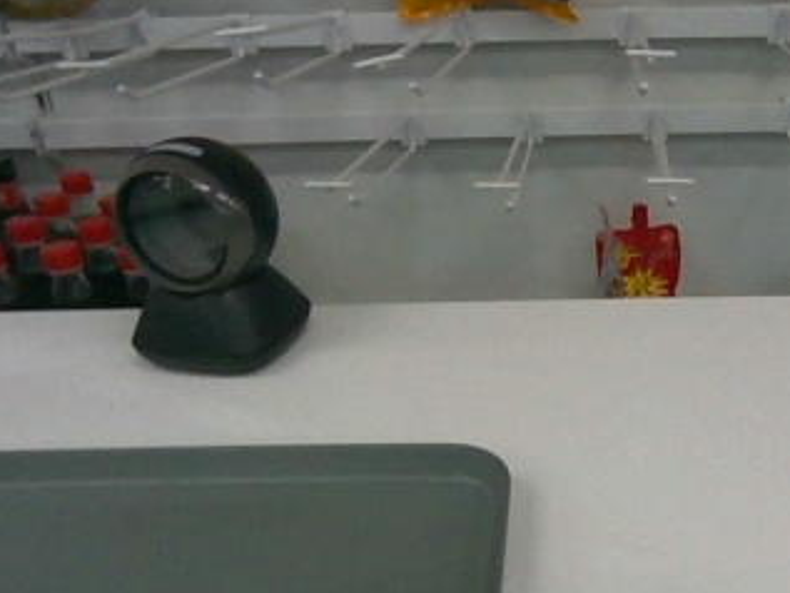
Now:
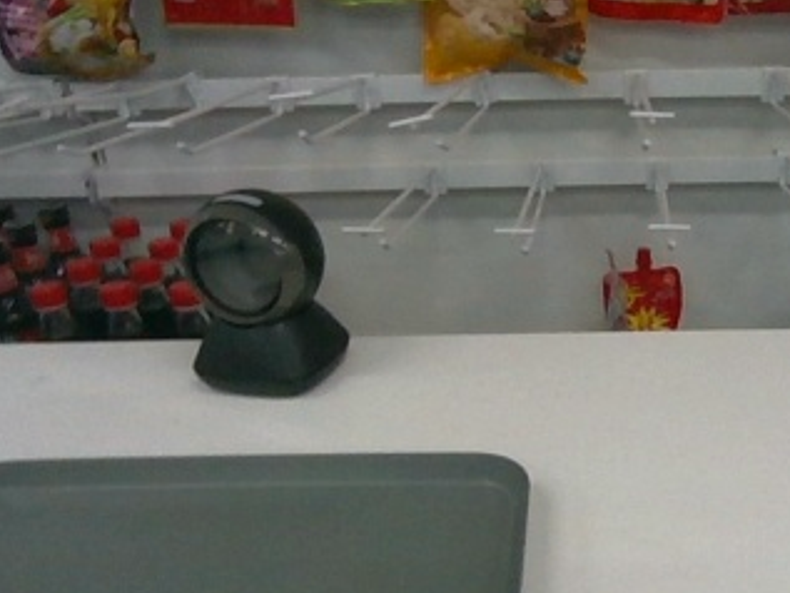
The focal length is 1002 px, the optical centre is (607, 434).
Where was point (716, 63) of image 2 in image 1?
[719, 0]
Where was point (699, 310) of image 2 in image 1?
[699, 271]
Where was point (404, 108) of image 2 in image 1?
[377, 49]
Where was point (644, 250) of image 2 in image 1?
[640, 206]
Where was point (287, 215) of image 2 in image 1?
[233, 168]
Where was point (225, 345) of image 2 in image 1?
[166, 316]
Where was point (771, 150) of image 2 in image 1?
[778, 97]
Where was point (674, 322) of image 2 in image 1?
[672, 285]
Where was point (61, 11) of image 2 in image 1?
out of view
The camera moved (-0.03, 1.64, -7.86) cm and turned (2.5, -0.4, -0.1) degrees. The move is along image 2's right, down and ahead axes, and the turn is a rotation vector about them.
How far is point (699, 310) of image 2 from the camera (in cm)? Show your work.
In image 1: (699, 271)
Lens distortion: small
Without the rotation = (699, 271) rotated by (-2.5, 0.4, 0.1) degrees = (706, 316)
Disparity in x = 706 - 699 = 7 px, too small to triangulate
Estimated depth ~ 126.3 cm
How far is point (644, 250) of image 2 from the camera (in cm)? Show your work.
In image 1: (640, 206)
Lens distortion: small
Without the rotation = (640, 206) rotated by (-2.5, 0.4, 0.1) degrees = (647, 252)
Disparity in x = 647 - 644 = 3 px, too small to triangulate
Estimated depth ~ 119.0 cm
